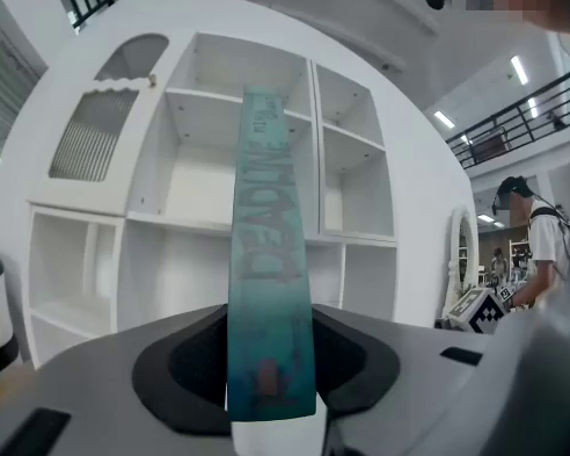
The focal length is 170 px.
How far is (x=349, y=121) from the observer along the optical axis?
2.320ft

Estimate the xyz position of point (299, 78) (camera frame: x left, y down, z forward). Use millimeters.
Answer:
(-67, -555, 529)

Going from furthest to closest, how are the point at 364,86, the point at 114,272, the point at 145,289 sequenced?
the point at 364,86
the point at 145,289
the point at 114,272

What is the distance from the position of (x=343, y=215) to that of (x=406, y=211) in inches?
18.37

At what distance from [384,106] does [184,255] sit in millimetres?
1482

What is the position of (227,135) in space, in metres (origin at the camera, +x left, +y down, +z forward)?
(0.179, -0.296, 0.494)

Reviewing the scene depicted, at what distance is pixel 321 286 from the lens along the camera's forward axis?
2.287 feet

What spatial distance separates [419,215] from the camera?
95.2 centimetres

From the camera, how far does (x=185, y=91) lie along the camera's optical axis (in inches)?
12.43

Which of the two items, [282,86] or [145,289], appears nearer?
[145,289]

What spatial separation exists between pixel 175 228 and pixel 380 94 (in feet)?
5.00

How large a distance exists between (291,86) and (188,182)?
1.860ft

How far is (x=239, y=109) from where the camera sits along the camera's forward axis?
388 millimetres

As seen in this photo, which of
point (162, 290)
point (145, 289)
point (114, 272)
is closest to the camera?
point (114, 272)

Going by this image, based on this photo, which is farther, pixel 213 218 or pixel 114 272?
pixel 213 218

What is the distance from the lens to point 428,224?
98.1 cm

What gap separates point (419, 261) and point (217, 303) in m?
1.09

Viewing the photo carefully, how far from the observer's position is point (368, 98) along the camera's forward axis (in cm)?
58.3

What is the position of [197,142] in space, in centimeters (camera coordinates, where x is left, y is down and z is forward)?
(30.2, -30.1, 52.5)

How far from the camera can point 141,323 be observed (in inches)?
12.98

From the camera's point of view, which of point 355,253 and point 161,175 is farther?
point 355,253

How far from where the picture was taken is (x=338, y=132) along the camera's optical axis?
0.47 m

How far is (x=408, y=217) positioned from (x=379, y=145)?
1.883 ft
